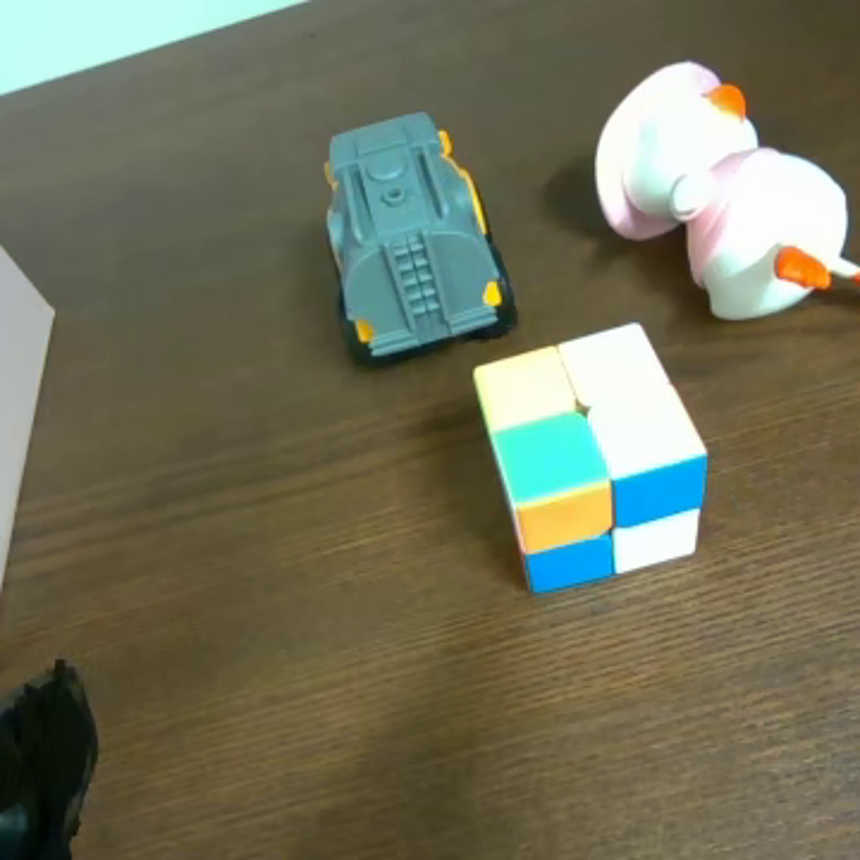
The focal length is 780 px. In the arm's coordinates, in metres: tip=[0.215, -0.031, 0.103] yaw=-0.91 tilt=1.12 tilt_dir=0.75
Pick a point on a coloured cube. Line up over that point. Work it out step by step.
Coloured cube: pixel (591, 455)
Spot straight below the gripper: below the image
Offset right in the image ~ 0.020 m
Offset up in the image ~ 0.086 m
Image right, in the arm's axes = (cos(yaw), sin(yaw)) = (cos(-0.91), sin(-0.91)) = (0.614, -0.790)
Image up, in the arm's axes = (-sin(yaw), cos(yaw)) = (0.790, 0.614)
Move = offset right * image right + offset up * image up = 0.020 * (0.614, -0.790) + 0.086 * (0.790, 0.614) = (0.080, 0.037) m
Goal = tip + move = (0.215, -0.031) + (0.080, 0.037) = (0.295, 0.006) m
Distance to move = sqrt(0.080**2 + 0.037**2) = 0.088 m
Lined up before moving (within 0.02 m)? 0.088 >= 0.02, so no
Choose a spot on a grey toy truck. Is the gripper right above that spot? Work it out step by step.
Grey toy truck: pixel (407, 240)
Spot straight below the gripper: below the image
Offset right in the image ~ -0.029 m
Offset up in the image ~ 0.165 m
Image right, in the arm's axes = (cos(yaw), sin(yaw)) = (cos(-0.91), sin(-0.91)) = (0.614, -0.790)
Image up, in the arm's axes = (-sin(yaw), cos(yaw)) = (0.790, 0.614)
Move = offset right * image right + offset up * image up = -0.029 * (0.614, -0.790) + 0.165 * (0.790, 0.614) = (0.113, 0.124) m
Goal = tip + move = (0.215, -0.031) + (0.113, 0.124) = (0.328, 0.093) m
Distance to move = sqrt(0.113**2 + 0.124**2) = 0.168 m
Lined up (within 0.02 m)? 0.168 >= 0.02, so no
